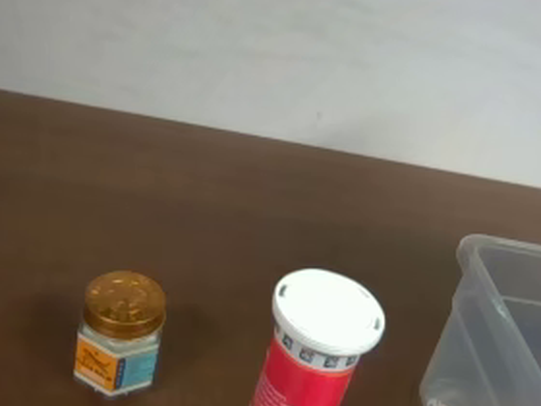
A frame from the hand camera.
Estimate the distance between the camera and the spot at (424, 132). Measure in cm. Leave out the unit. 65
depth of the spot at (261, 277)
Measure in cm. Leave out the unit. 43
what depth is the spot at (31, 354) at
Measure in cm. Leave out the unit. 32
